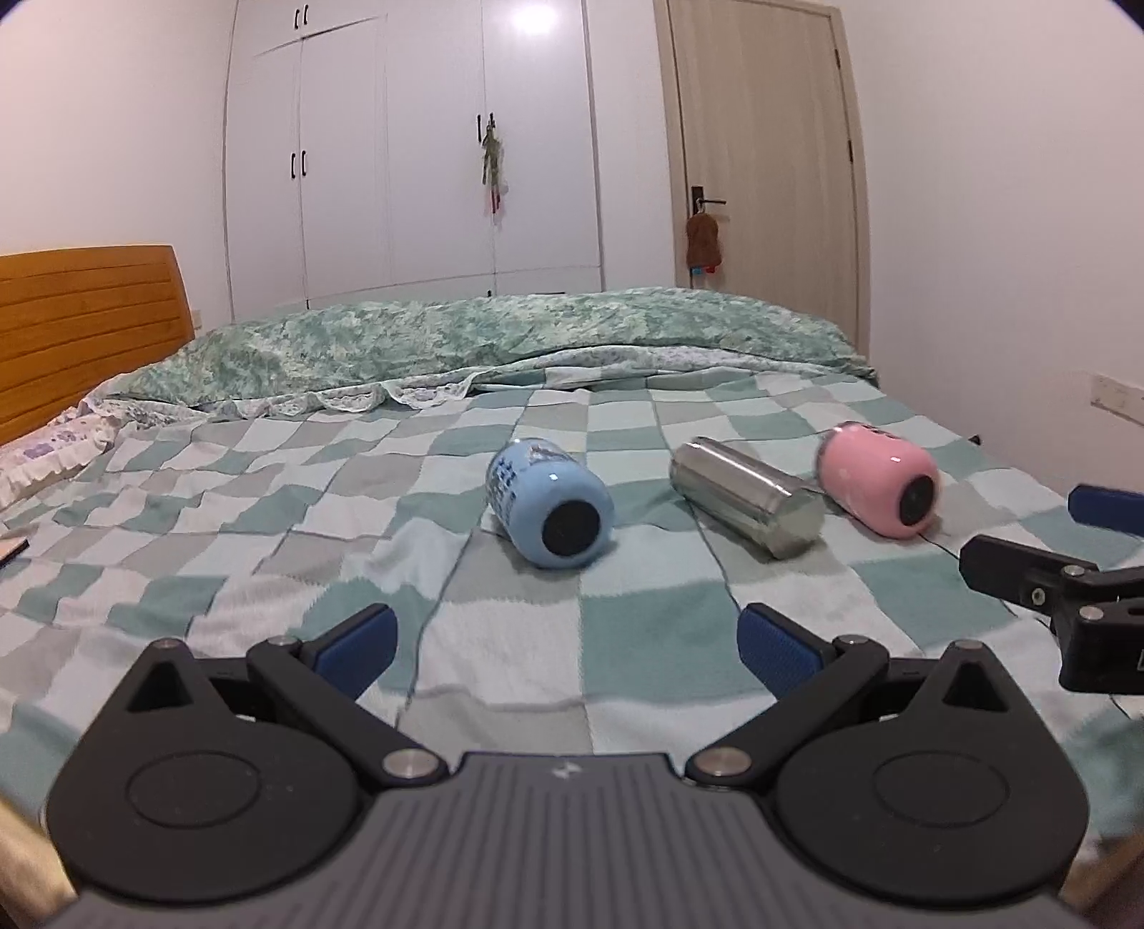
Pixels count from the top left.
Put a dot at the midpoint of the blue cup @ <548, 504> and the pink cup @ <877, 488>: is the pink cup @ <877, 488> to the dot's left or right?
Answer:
right
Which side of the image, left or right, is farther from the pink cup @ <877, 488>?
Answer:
left
